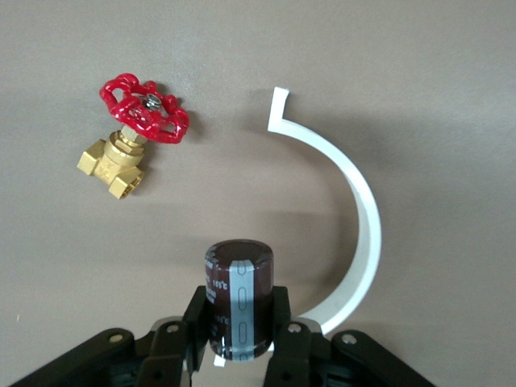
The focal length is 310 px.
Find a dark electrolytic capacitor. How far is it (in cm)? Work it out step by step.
Location: (239, 264)
Endpoints: (239, 239), (239, 360)
Apparent span = 360 - 239 = 121 px
Physical span ≈ 5.1 cm
Depth = focal length * physical span / apparent span = 310 * 5.1 / 121 = 13.1 cm
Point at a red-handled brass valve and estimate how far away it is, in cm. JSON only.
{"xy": [147, 113], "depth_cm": 16.8}
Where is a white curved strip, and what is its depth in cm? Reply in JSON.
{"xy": [343, 301], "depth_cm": 21.8}
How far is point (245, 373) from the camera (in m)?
0.257
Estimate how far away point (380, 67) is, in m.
0.197
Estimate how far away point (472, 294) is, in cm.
23.2
